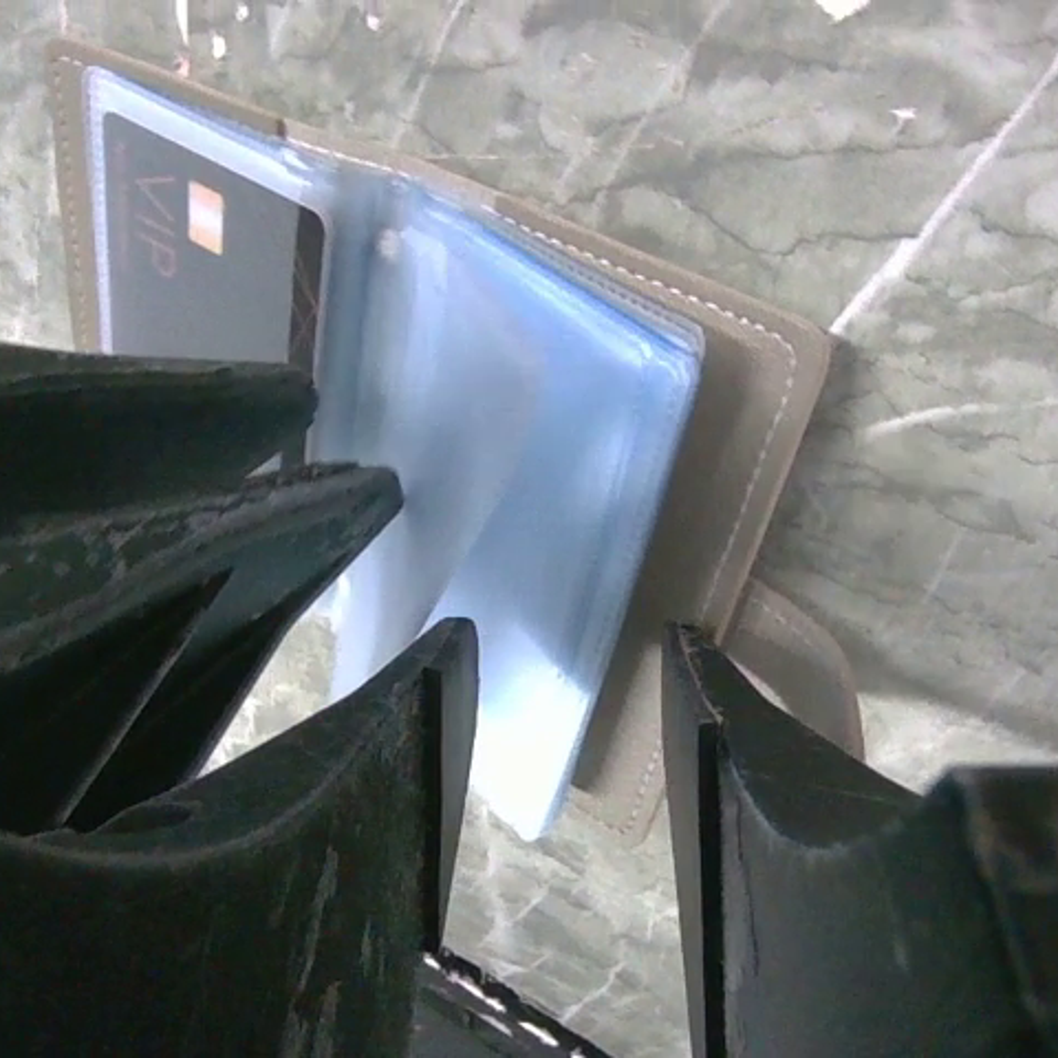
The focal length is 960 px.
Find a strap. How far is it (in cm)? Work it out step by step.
Location: (792, 660)
Opposite edges: (738, 605), (861, 728)
Apparent size = √((861 - 738)² + (728 - 605)²) = 174 px
True size ≈ 2.9 cm
Depth = focal length · true size / apparent size = 960 · 2.9 / 174 = 16.0 cm
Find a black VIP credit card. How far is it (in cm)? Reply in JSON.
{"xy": [214, 243], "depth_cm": 17.6}
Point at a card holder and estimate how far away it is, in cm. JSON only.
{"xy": [397, 197], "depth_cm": 15.8}
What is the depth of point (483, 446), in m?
0.163
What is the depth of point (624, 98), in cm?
13.8
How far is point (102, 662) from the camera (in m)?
0.121
